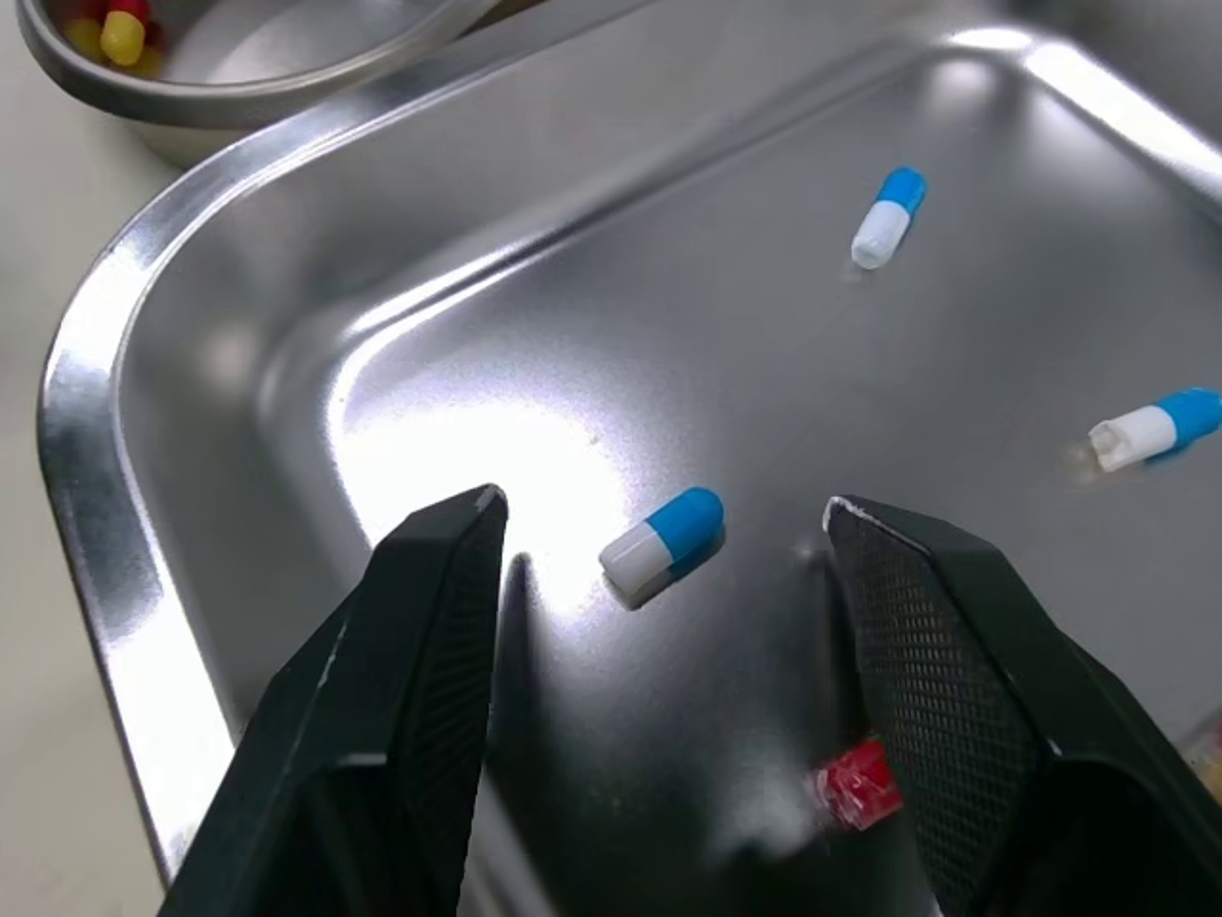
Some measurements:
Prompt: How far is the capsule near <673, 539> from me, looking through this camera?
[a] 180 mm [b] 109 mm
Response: [b]

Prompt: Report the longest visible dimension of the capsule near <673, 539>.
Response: 20 mm

